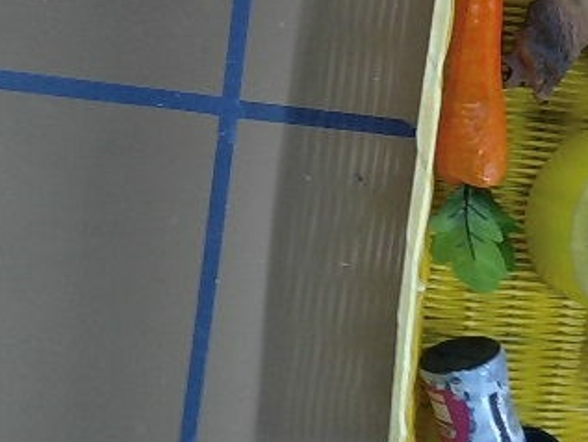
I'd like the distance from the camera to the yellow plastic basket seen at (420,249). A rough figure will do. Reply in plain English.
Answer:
Relative to the camera, the yellow plastic basket seen at (420,249) sits at a depth of 0.44 metres.
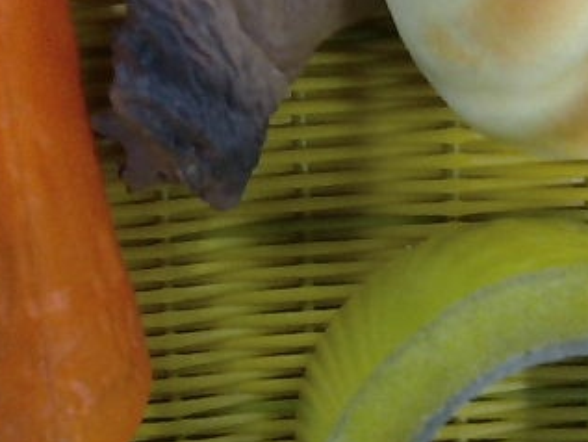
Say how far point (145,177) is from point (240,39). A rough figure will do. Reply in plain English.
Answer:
Between point (145,177) and point (240,39), the distance is 0.04 metres.
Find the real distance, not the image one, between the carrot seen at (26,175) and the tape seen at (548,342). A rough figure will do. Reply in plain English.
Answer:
The carrot seen at (26,175) and the tape seen at (548,342) are 0.10 metres apart.
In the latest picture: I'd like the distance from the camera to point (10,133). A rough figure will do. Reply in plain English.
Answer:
The range from the camera to point (10,133) is 0.17 metres.
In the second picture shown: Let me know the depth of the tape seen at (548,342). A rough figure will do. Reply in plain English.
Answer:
The tape seen at (548,342) lies at roughly 0.16 metres from the camera.
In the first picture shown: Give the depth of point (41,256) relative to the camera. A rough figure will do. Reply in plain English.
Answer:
Point (41,256) has a depth from the camera of 0.46 metres.
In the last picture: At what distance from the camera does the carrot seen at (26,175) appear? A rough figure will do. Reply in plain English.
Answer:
Looking through the camera, the carrot seen at (26,175) is about 0.17 metres away.
